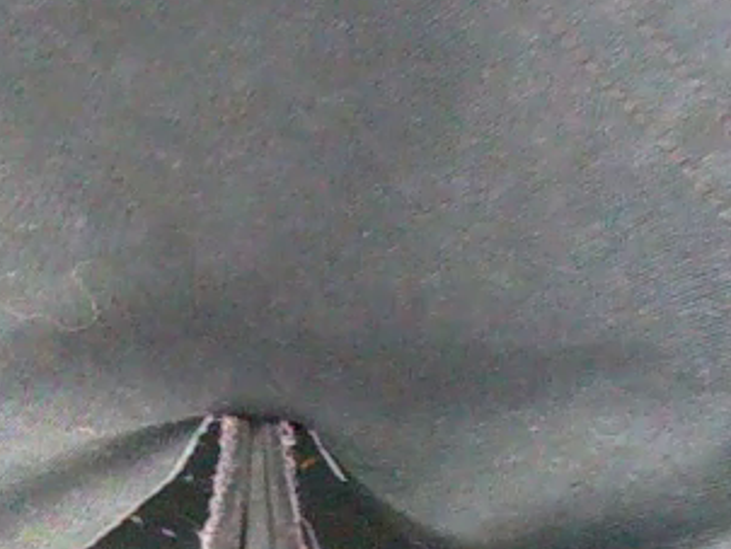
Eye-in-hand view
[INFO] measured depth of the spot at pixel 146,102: 12.6 centimetres
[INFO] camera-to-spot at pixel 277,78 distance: 12.3 centimetres
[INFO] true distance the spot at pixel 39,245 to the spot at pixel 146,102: 2.7 centimetres
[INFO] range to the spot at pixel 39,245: 13.4 centimetres
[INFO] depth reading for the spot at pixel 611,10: 11.8 centimetres
